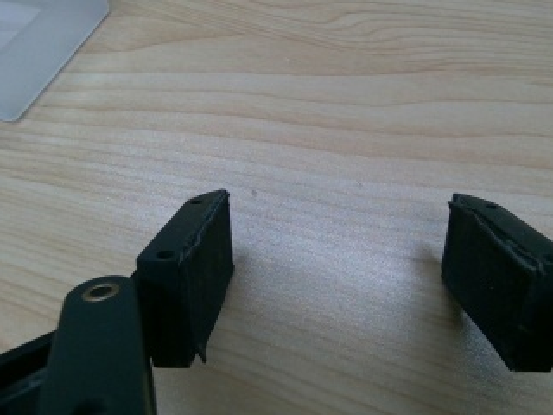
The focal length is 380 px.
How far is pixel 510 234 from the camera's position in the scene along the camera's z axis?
6.9cm

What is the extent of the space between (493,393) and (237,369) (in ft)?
0.209

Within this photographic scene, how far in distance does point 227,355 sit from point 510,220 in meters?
0.074

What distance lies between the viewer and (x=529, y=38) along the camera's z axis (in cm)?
14.8

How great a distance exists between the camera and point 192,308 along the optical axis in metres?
0.067

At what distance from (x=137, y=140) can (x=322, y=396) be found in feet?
0.329

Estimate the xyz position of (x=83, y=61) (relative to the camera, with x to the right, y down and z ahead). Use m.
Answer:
(-0.076, -0.058, 0.154)

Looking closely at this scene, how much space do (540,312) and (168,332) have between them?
65 mm

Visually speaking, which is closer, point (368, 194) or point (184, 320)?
point (184, 320)

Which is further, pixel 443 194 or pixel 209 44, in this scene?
pixel 209 44

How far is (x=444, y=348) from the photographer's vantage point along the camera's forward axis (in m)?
0.094

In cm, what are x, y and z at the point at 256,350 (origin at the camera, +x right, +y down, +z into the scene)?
(-0.5, 3.7, 9.7)

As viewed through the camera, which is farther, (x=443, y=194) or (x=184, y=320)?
(x=443, y=194)

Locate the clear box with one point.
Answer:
[11, 52]

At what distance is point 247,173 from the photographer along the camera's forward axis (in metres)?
0.124

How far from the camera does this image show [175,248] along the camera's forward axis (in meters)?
0.067

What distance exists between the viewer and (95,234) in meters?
0.117

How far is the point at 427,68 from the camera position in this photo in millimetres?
142
